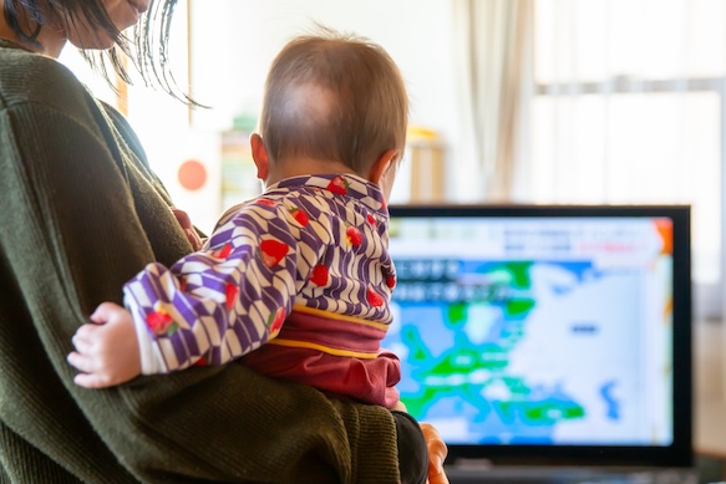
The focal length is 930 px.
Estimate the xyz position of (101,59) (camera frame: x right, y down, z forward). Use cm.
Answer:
(-28, -20, 99)

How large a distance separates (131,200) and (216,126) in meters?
2.66

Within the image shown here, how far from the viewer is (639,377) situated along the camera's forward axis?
7.13ft

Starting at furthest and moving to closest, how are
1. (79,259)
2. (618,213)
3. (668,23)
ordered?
(668,23)
(618,213)
(79,259)

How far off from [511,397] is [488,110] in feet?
5.56

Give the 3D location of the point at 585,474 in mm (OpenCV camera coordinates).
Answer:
(517, 540, 2162)

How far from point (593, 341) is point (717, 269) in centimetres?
147

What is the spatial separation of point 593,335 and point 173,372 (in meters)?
1.68

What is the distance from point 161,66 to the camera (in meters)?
1.01

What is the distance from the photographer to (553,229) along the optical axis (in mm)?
2165

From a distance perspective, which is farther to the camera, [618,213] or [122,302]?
[618,213]

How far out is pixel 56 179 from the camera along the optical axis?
0.63 metres

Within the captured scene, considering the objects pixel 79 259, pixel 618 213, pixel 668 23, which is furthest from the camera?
pixel 668 23

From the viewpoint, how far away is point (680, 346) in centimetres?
214

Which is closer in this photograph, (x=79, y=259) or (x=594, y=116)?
(x=79, y=259)

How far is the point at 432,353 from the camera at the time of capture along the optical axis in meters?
2.17

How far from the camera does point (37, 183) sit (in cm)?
62

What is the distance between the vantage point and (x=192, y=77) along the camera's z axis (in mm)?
3420

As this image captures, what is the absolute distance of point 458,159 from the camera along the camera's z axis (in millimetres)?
3720

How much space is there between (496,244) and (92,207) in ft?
5.26

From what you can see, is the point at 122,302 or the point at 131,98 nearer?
the point at 122,302

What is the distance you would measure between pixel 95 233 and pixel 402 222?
5.13ft

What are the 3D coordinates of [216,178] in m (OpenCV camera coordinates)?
(-0.50, -0.22, 3.15)
